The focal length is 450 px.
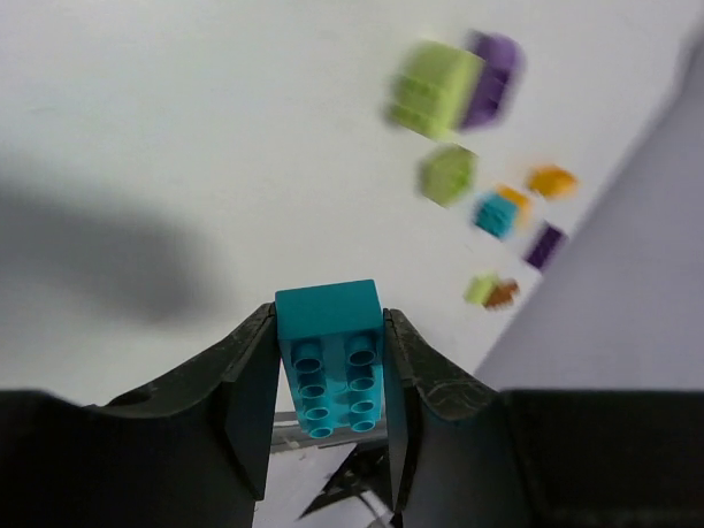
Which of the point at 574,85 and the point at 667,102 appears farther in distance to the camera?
the point at 667,102

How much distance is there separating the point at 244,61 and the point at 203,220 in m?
0.074

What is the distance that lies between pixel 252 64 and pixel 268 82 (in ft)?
0.038

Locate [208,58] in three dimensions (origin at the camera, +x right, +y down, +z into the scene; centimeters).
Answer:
(-5.6, -8.0, 17.4)

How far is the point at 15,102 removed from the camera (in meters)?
0.139

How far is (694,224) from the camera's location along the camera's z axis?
76.0 centimetres

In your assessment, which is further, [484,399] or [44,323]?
[44,323]

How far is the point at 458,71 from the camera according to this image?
0.795ft

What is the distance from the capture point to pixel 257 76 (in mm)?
193

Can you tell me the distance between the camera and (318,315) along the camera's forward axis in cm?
13.5

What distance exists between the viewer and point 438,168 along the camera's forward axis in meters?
0.316

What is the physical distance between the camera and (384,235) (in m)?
0.339

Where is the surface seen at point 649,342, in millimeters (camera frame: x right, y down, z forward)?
(498, 131, 751)

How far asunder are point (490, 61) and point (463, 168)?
7.3 cm

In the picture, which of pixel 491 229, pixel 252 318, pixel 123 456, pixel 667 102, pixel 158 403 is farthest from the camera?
pixel 667 102

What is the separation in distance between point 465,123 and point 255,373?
25.7 cm

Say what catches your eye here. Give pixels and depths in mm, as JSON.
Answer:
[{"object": "cyan lego", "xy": [329, 347], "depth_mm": 135}]

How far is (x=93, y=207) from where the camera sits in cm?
17.3
